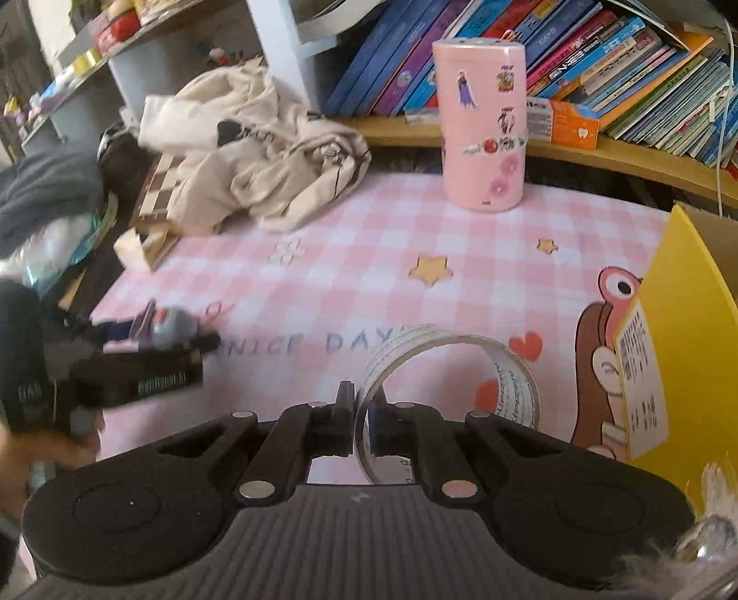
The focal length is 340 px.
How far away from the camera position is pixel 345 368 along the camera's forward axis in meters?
0.238

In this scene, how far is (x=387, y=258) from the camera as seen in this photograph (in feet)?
0.984

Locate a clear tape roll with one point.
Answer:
(466, 369)

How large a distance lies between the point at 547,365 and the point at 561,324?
0.038m

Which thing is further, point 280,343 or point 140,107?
point 140,107

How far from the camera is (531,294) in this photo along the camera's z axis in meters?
0.245

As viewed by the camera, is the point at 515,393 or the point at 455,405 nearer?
the point at 515,393

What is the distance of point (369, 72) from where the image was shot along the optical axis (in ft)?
1.256

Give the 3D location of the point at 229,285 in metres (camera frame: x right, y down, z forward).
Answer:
(-0.124, -0.023, 0.322)

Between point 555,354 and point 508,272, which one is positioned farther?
point 508,272

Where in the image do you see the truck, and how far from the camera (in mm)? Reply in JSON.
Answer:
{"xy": [173, 323], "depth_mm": 253}

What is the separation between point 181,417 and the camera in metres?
0.235

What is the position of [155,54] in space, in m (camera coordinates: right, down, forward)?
(-0.431, -0.543, 0.493)

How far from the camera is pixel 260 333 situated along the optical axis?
273 millimetres

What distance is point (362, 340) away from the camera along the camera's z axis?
25.0cm

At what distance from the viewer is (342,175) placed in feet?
1.167

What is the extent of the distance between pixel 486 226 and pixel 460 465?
0.284 m

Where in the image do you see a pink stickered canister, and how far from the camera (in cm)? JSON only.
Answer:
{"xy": [482, 124], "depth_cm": 24.8}

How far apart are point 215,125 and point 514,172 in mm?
313

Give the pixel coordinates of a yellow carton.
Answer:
(682,351)

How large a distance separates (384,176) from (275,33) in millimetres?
223
